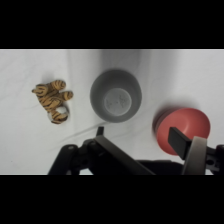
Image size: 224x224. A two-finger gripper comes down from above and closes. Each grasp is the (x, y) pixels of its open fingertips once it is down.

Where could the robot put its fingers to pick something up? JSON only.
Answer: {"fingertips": [[42, 107], [69, 101]]}

